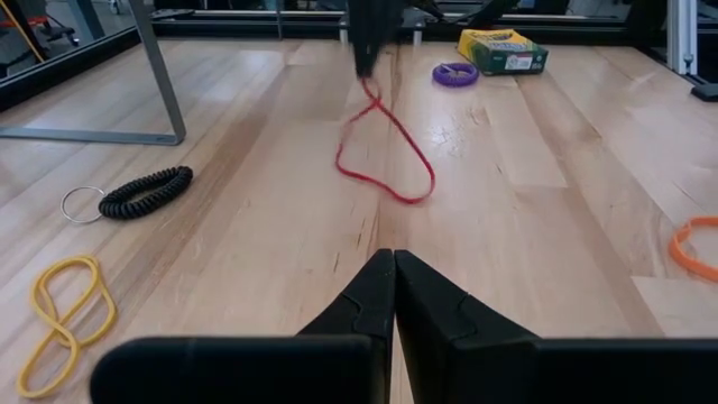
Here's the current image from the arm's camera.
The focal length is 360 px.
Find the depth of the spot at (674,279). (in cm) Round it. 19 cm
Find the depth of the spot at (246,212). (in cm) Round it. 24 cm
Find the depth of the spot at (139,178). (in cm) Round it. 25 cm
